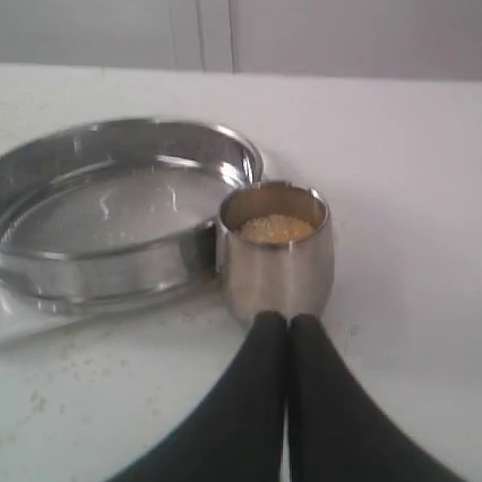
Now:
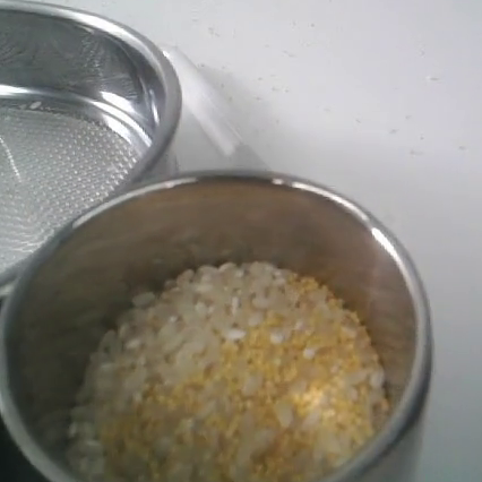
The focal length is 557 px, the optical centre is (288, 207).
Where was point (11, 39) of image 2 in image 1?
[183, 137]
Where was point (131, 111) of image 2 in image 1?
[240, 171]
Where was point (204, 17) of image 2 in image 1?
[269, 121]
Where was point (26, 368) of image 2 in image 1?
on the gripper
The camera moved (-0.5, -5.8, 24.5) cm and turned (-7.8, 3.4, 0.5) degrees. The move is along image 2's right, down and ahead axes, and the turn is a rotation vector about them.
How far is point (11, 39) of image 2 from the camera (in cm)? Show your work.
Match in image 1: (183, 137)
Lens distortion: small
With the camera's turn undone = (183, 137) rotated by (7.8, -3.4, -0.5) degrees = (144, 58)
Disparity in x = 144 - 11 = 133 px
Pixels from centre = 144 - 288 = -144 px
Depth = (focal length · move right - pixels from centre · move ahead) / disparity = (557 · (-0.5) - (-144) · 24.5) / 133 = (-278.5 - (-3528)) / 133 = 3249.5 / 133 = 24.4 cm
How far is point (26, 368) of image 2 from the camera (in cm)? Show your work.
Match in image 1: it moves with the camera, so can't triangulate
Depth ≈ 8.7 cm
